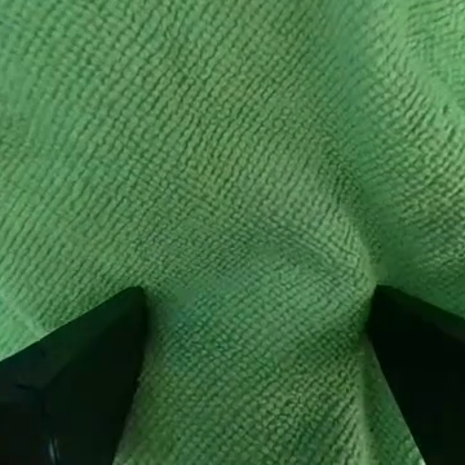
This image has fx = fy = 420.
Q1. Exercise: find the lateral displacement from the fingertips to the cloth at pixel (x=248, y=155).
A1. 5 millimetres to the left

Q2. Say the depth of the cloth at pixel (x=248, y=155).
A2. 98 millimetres

